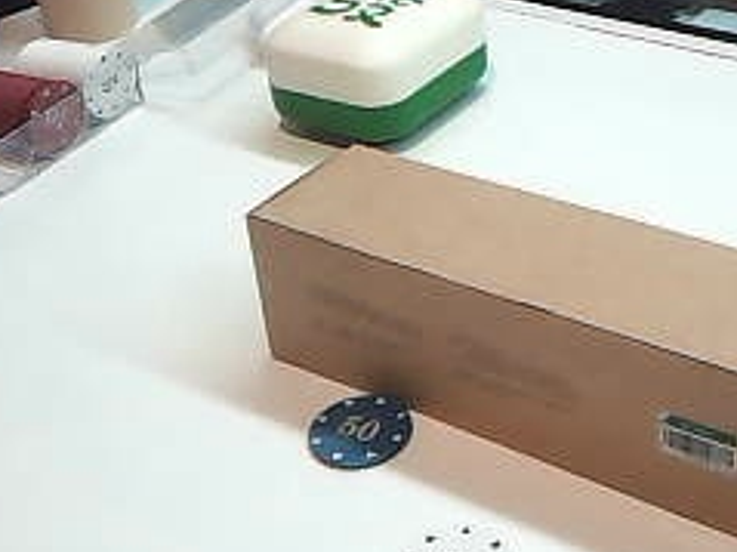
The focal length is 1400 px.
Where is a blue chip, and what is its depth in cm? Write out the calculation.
Position in the image: (362, 430)
Endpoints: (309, 431), (411, 431)
Apparent size = 411 − 309 = 102 px
Real size ≈ 3.8 cm
Distance = focal length × real size / apparent size = 1400 × 3.8 / 102 = 52.2 cm
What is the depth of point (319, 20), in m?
0.703
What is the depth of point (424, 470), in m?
0.500
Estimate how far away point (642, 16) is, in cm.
81.6
